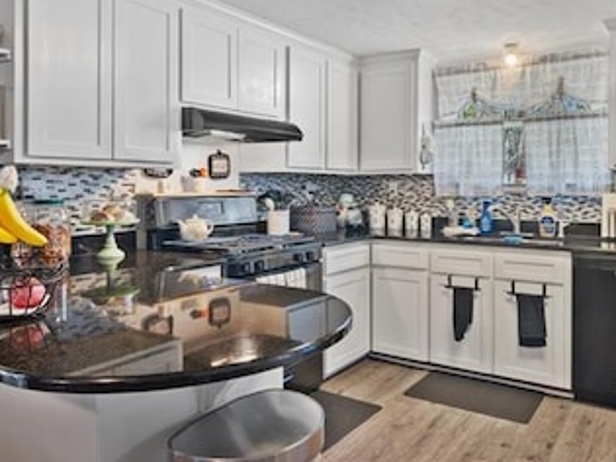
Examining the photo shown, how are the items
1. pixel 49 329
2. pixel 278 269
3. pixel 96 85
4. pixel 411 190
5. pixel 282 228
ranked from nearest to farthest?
pixel 49 329 < pixel 96 85 < pixel 278 269 < pixel 282 228 < pixel 411 190

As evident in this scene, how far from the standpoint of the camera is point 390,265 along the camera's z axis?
11.6 feet

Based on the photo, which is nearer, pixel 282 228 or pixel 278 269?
pixel 278 269

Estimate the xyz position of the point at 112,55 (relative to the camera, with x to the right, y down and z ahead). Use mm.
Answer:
(-883, -828, 2485)

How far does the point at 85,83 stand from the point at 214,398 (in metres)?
1.63

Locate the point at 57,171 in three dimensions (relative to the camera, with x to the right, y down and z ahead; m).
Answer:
(-1.18, -0.31, 2.68)

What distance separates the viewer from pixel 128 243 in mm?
3001

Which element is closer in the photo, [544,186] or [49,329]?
[49,329]

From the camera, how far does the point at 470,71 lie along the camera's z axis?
3.67 meters

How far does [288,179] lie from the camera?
3951mm

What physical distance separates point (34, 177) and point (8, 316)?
1.33 meters

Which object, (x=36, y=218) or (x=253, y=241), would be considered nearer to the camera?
(x=36, y=218)

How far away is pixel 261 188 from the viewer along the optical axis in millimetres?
3758

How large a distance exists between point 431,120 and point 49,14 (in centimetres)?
260

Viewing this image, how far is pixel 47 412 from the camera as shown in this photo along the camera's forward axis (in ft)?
4.22

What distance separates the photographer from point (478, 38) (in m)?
3.23

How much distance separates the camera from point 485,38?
3219 millimetres

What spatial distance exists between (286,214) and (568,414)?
2084mm

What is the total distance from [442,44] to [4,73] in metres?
2.57

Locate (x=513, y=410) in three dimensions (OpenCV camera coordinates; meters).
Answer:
(1.17, 1.00, 2.80)

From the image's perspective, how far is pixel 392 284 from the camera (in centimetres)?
357

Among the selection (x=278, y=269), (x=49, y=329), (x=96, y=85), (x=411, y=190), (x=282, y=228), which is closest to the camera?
(x=49, y=329)

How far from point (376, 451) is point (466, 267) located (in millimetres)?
1270
